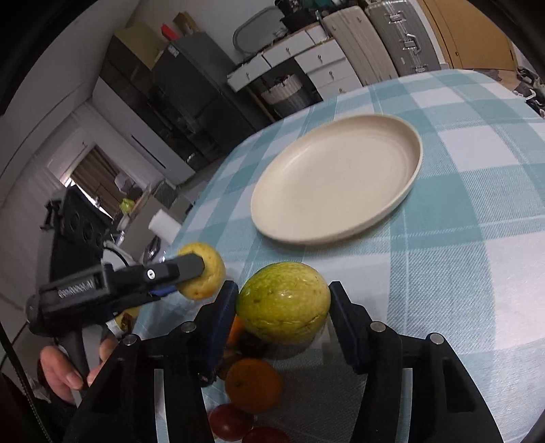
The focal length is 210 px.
What's the as-the-crow-flies distance from the point at 329,175 to the smoother green fruit at pixel 284,307?
~171 millimeters
Does the smoother green fruit at pixel 284,307 lie beyond 130 millimeters of the camera?
no
From the camera's viewpoint, is the point at 446,195 closer in than the point at 253,308?
no
Which one's nearer, the point at 167,158 or the point at 269,202?
The point at 269,202 is nearer.
How far is the point at 321,84 from where the picture was taken?
It's 1460 millimeters away.
What's the camera's distance to the point at 166,205?
It's 1503 millimeters away.
